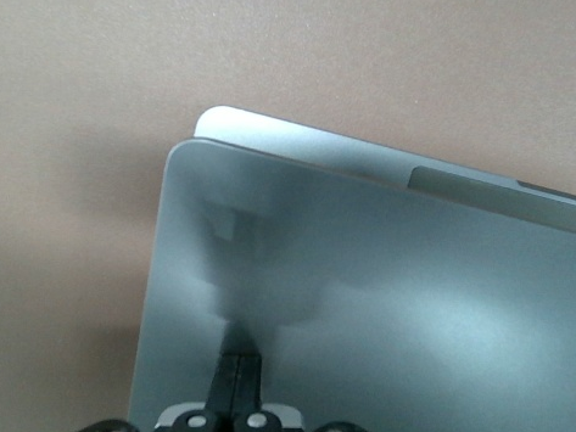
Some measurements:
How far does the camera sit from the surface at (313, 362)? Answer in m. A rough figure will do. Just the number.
0.17
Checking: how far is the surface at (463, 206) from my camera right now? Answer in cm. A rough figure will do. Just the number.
15
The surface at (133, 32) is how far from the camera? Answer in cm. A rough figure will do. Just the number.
17
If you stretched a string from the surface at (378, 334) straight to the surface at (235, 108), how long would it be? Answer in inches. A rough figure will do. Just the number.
4
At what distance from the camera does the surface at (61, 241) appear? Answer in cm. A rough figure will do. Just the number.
19
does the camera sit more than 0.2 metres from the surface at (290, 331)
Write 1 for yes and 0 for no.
0
